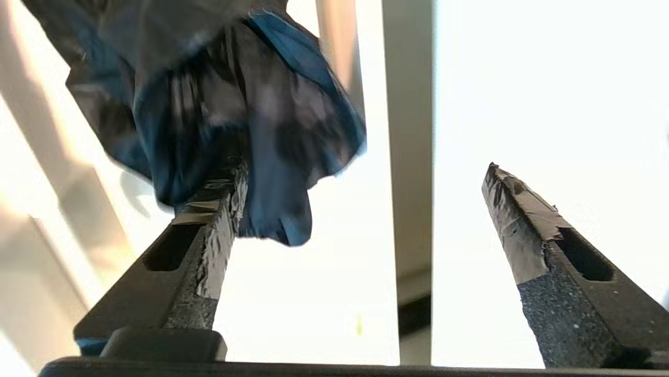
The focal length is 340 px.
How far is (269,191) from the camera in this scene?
187 mm

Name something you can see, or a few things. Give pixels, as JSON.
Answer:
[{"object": "bunched fabric", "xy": [209, 93]}]
